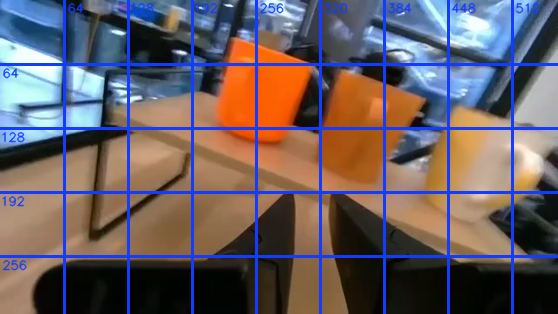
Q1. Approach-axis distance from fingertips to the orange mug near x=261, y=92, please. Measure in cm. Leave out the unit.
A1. 16.9

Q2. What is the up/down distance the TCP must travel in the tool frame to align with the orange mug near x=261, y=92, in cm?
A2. up 2.6

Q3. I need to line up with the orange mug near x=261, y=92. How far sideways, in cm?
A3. left 3.0

